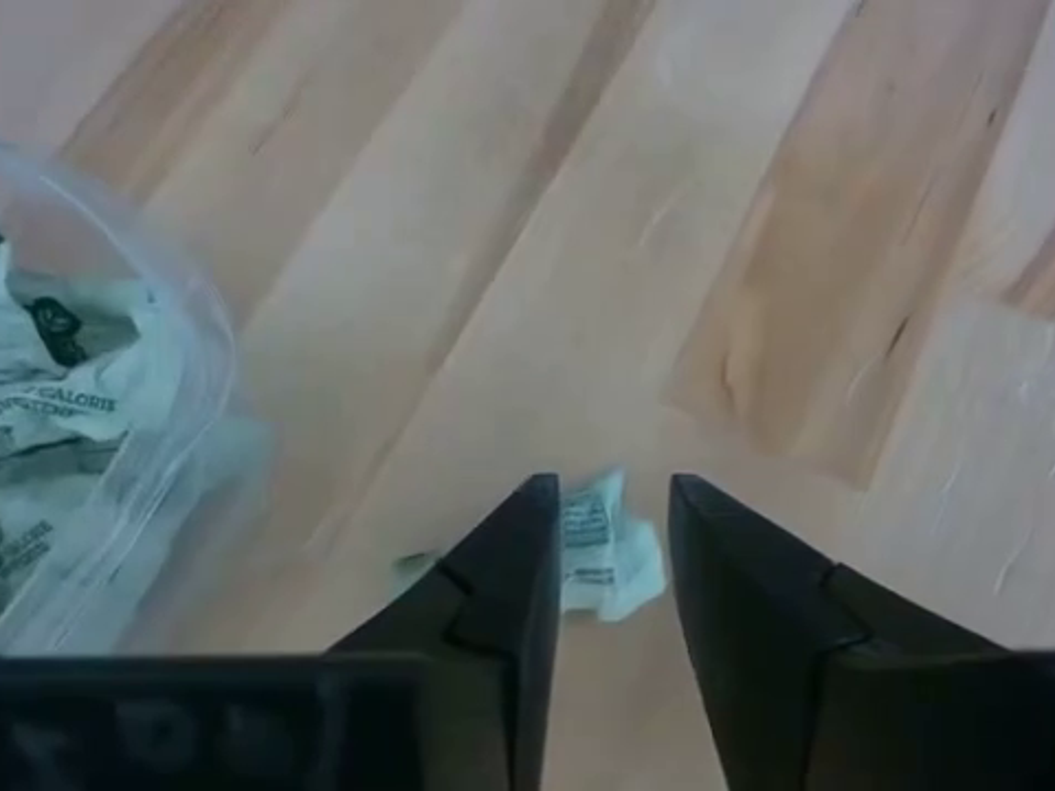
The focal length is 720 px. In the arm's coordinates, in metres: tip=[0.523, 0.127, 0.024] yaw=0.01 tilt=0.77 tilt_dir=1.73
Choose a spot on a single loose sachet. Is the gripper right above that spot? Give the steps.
Single loose sachet: at (601, 548)
Going straight down, the gripper lands at: (633, 537)
Gap right in the picture ≈ -0.006 m
Gap up in the picture ≈ -0.002 m
Picture right, in the arm's axes = (cos(yaw), sin(yaw)) = (cos(0.01), sin(0.01)) = (1.000, 0.010)
Picture up, in the arm's axes = (-sin(yaw), cos(yaw)) = (-0.010, 1.000)
Move = gap right × picture right + gap up × picture up = -0.006 × (1.000, 0.010) + (-0.002) × (-0.010, 1.000) = (-0.006, -0.002) m
New position = tip + move = (0.523, 0.127) + (-0.006, -0.002) = (0.517, 0.125) m
Distance to move = √((-0.006)² + (-0.002)²) = 0.006 m
Lined up (within 0.02 m)? 0.006 < 0.02, so yes
